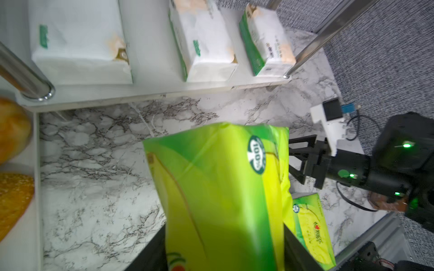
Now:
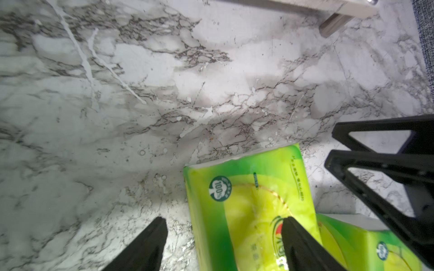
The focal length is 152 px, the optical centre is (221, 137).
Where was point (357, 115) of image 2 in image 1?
[296, 133]
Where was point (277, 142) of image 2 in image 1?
hidden
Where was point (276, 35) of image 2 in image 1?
[241, 97]
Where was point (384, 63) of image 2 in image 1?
[310, 98]
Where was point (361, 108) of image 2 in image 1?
[298, 128]
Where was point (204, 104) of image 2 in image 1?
hidden
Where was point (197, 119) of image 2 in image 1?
hidden
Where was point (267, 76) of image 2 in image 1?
[239, 121]
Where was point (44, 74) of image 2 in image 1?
[135, 141]
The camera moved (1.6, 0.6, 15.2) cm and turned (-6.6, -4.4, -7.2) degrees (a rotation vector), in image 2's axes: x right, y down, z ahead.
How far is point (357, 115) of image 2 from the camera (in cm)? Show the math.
In image 1: (296, 133)
Lens distortion: small
With the camera's turn undone = (296, 133) rotated by (6.6, 4.4, 7.2) degrees = (313, 126)
Disparity in x = 313 − 357 = -44 px
Pixels from centre = 313 − 221 = 92 px
Depth = (focal length × move right − pixels from centre × move ahead) ÷ disparity = (152 × 1.6 − 92 × 15.2) ÷ (-44) = (243.2 − 1398.4) ÷ (-44) = -1155.2 ÷ (-44) = 26.3 cm
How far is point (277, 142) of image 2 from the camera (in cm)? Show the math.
In image 1: hidden, so can't triangulate
Estimated depth ≈ 19.7 cm
